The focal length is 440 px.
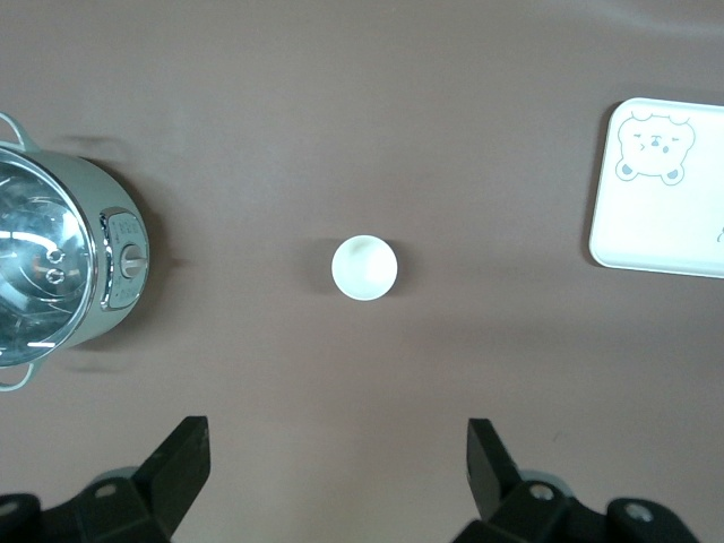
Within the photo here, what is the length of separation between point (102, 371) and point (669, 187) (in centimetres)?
82.4

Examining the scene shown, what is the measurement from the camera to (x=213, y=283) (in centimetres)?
60.5

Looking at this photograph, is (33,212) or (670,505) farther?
(670,505)

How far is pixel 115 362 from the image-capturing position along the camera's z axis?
2.039 feet

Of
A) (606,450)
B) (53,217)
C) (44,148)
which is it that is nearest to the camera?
(53,217)

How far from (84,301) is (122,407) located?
0.236 metres

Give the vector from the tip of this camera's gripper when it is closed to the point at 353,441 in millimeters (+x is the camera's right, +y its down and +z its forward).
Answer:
(-7, 179, 475)

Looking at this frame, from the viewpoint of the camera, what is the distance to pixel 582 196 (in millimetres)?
587

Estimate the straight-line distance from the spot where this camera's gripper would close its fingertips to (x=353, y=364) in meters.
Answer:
0.462

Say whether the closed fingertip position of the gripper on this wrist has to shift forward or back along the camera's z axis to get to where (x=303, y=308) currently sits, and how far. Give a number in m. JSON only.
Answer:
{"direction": "forward", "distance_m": 0.446}

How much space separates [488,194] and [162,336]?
0.492 meters

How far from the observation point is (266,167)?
582 mm

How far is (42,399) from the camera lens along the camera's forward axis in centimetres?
62.9

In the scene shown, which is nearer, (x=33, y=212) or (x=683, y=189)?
(x=33, y=212)

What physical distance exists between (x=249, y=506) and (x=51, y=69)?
0.662 meters

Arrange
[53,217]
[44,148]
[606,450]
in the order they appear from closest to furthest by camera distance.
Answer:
1. [53,217]
2. [44,148]
3. [606,450]

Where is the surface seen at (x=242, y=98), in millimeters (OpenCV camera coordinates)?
(-160, -231, 569)

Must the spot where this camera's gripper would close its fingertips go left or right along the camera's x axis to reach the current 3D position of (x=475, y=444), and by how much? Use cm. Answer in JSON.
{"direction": "right", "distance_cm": 4.5}

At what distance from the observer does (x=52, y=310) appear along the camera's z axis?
0.538 m

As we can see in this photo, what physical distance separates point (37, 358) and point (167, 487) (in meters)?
0.470

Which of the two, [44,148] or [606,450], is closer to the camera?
[44,148]

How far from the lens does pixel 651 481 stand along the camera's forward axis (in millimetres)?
649

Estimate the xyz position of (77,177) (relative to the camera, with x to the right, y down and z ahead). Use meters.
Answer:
(-0.321, -0.111, 0.484)

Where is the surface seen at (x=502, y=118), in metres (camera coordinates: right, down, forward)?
(0.180, -0.208, 0.573)

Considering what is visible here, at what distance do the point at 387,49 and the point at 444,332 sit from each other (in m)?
0.383

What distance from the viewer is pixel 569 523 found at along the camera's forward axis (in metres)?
0.098

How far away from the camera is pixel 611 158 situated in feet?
1.886
